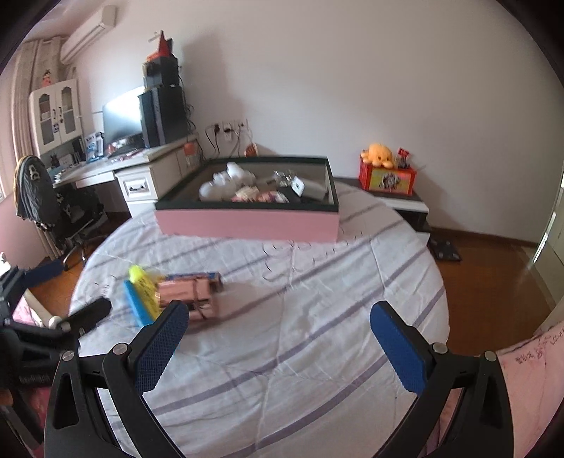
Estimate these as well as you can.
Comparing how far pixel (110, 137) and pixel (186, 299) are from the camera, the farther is pixel (110, 137).
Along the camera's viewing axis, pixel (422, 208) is 1.007 m out.
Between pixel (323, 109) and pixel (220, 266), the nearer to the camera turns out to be pixel (220, 266).
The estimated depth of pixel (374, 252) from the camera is 0.267 m.
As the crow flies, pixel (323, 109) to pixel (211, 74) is 0.759 m.
